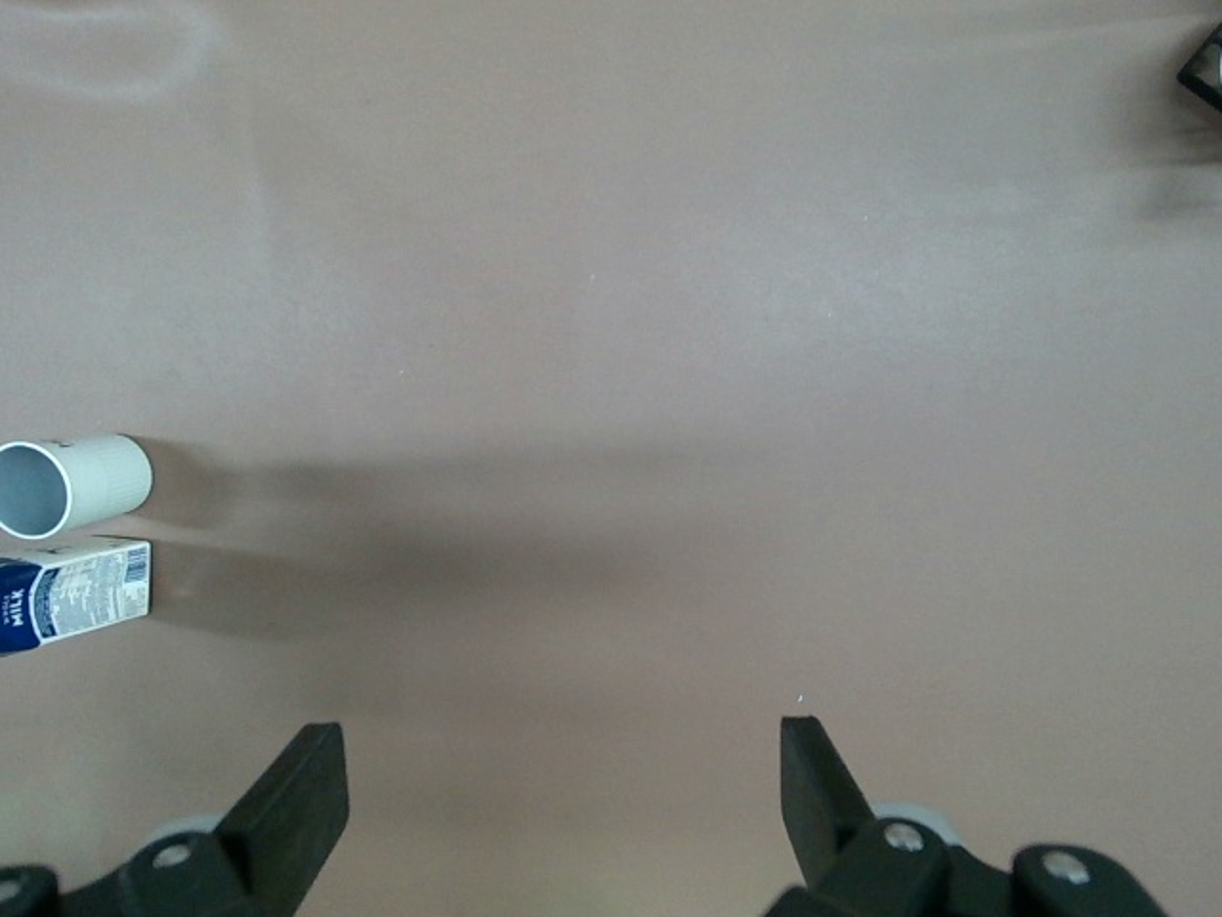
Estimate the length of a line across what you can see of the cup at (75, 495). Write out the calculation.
Real size: about 7.1 cm
Opposite edges: (72, 442), (78, 526)
Size in the image = sqrt((78 - 72)^2 + (526 - 442)^2) = 84 px
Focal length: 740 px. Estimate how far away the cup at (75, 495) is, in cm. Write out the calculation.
Distance from the camera = focal length * real size / size in the image = 740 * 7.1 / 84 = 62.5 cm
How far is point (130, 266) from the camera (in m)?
0.67
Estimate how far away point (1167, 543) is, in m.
0.57
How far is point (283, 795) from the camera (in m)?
0.12
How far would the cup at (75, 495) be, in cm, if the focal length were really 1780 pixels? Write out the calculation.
Distance from the camera = focal length * real size / size in the image = 1780 * 7.1 / 84 = 150.5 cm
